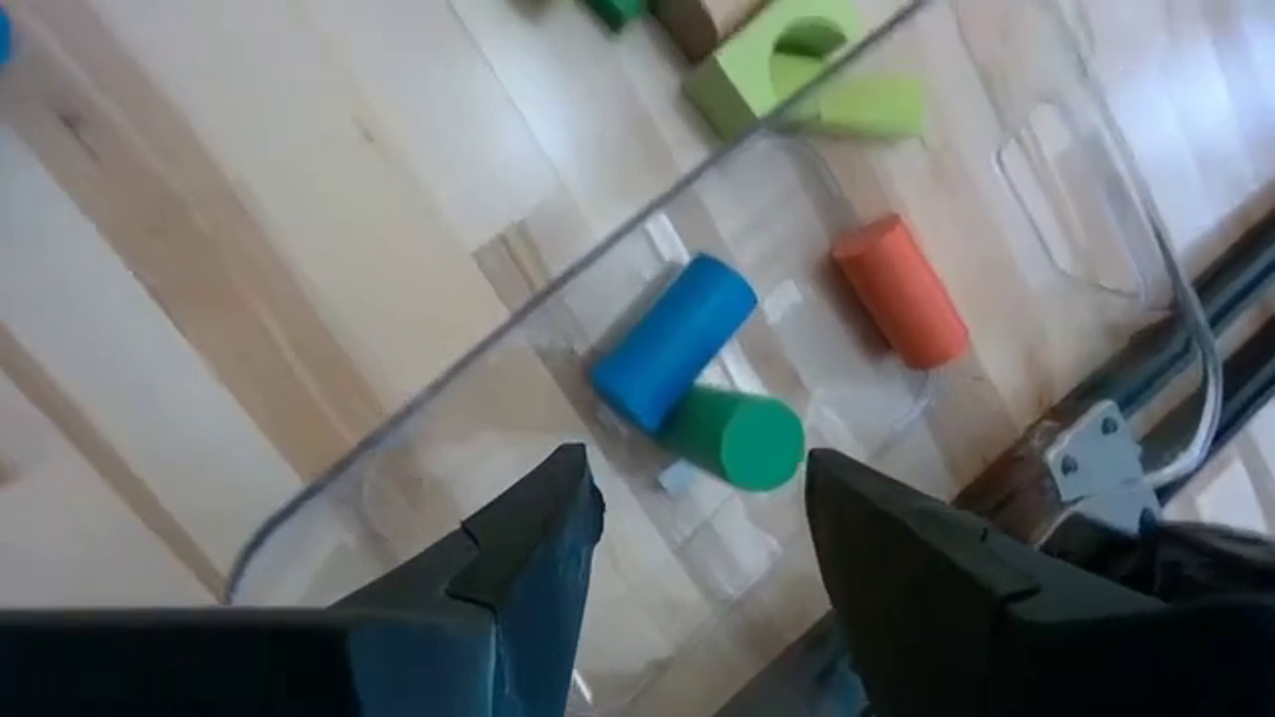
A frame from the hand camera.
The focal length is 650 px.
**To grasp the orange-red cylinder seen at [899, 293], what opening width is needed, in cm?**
3.1 cm

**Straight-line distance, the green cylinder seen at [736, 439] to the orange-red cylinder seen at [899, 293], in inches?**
4.3 in

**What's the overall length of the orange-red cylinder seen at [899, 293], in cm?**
6.6 cm

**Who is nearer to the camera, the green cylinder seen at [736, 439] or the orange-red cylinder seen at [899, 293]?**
the green cylinder

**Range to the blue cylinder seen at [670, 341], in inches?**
8.9 in

